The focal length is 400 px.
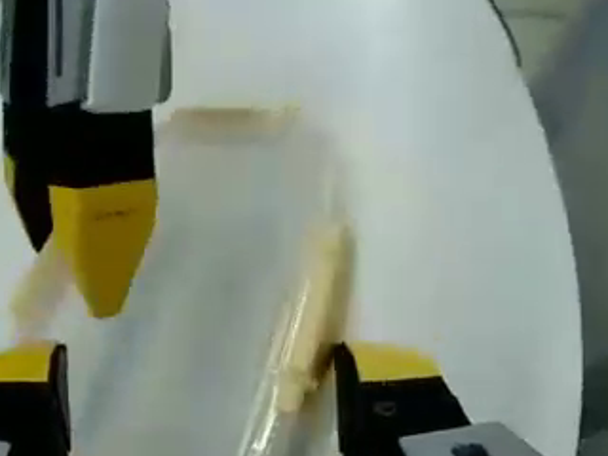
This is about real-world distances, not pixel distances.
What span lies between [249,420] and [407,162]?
16.7 centimetres

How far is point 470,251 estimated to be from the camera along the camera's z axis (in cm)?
20.1

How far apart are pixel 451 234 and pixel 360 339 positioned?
0.073 metres

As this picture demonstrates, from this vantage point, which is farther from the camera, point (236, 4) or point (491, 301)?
point (236, 4)

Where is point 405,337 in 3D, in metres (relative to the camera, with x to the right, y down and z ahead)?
(0.050, 0.052, 0.183)

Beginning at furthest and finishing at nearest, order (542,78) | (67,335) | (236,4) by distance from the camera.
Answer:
(542,78) > (236,4) > (67,335)

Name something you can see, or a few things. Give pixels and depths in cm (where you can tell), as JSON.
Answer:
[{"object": "yellow latches", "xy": [314, 310]}, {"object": "white bench", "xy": [418, 44], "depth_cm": 30.6}, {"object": "food container", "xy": [209, 310], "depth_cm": 20.5}]

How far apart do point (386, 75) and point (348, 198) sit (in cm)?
11.9

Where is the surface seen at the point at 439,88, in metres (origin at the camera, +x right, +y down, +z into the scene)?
(0.104, -0.095, 0.273)

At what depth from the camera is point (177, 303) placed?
210mm

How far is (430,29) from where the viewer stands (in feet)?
1.038

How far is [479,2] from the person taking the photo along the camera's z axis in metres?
0.332

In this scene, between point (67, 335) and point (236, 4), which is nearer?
point (67, 335)

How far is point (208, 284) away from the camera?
8.43 inches

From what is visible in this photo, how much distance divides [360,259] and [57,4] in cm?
17.7

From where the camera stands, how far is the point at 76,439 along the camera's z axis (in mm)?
166

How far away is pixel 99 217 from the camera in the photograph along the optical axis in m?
0.102

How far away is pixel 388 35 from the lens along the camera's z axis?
0.320 metres
